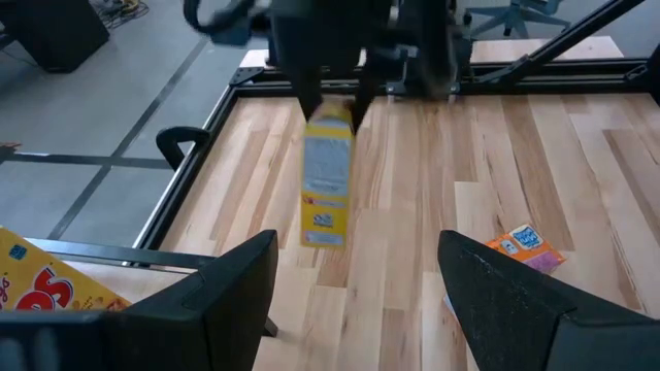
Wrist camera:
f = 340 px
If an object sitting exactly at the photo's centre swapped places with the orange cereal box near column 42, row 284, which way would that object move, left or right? Left
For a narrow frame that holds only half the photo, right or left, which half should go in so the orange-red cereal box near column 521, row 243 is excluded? Left
